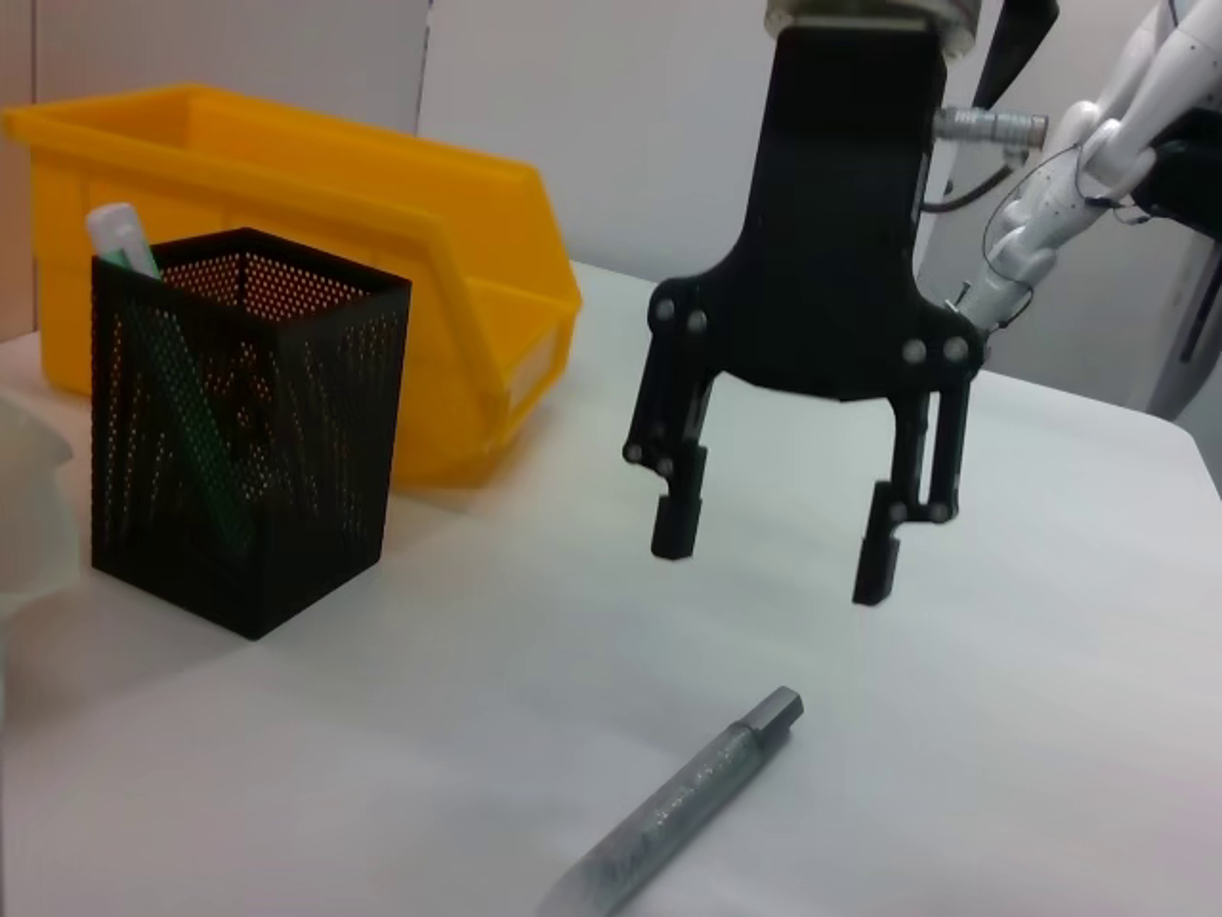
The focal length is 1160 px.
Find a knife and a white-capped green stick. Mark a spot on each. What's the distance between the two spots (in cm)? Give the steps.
Knife: at (678, 812), depth ≈ 33.3 cm
White-capped green stick: at (125, 237), depth ≈ 35.9 cm
Difference in the image plane ≈ 23.8 cm
Depth difference = 35.9 - 33.3 = 2.6 cm
Straight-line distance = sqrt(difference in the image plane^2 + depth difference^2) = sqrt(23.8^2 + 2.6^2) = 23.9 cm
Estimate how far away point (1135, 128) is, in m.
1.841
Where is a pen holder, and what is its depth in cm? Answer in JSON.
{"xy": [251, 430], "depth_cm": 35.6}
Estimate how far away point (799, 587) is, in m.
0.487
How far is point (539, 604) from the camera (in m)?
0.437
